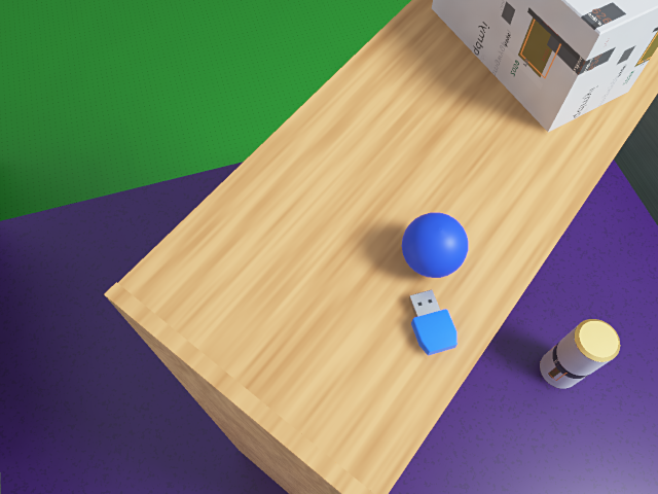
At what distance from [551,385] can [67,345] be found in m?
0.673

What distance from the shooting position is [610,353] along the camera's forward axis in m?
0.671

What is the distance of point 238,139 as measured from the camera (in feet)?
6.907

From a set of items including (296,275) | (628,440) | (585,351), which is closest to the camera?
(296,275)

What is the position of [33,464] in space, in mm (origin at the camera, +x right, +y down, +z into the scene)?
(-378, 278, 738)

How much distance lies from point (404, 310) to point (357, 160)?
9.5cm

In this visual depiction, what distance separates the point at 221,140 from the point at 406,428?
194.6cm

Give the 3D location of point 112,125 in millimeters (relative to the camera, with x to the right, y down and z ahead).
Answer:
(-800, -450, 2133)

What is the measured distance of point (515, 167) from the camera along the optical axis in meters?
0.330

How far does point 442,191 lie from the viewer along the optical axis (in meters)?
0.322

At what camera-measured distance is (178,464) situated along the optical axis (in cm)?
73.9

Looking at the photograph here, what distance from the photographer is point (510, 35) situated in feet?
1.091

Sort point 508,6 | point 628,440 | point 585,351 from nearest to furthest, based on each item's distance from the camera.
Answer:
point 508,6, point 585,351, point 628,440

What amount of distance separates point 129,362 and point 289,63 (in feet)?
5.677

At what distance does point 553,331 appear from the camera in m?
0.824

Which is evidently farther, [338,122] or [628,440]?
[628,440]

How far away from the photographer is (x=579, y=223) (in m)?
0.907

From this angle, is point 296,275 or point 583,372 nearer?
point 296,275

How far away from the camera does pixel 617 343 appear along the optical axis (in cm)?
67.7

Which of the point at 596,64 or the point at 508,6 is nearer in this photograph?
the point at 596,64

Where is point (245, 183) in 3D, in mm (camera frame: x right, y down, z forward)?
(-47, -36, 324)

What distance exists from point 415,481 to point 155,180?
1.566 m

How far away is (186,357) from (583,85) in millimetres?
253
